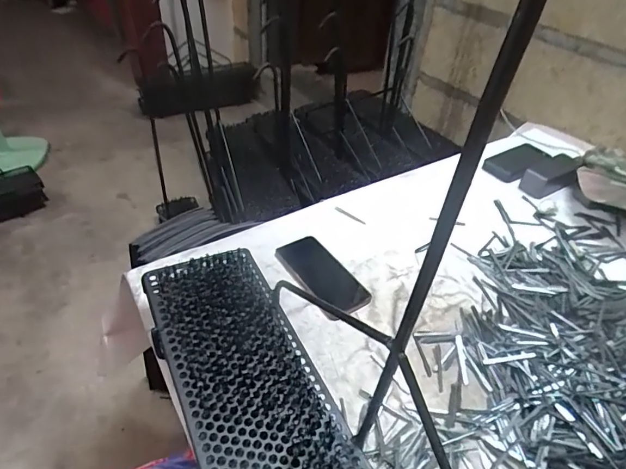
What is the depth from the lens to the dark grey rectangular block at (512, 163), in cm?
95.7
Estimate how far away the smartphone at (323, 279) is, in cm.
67.3
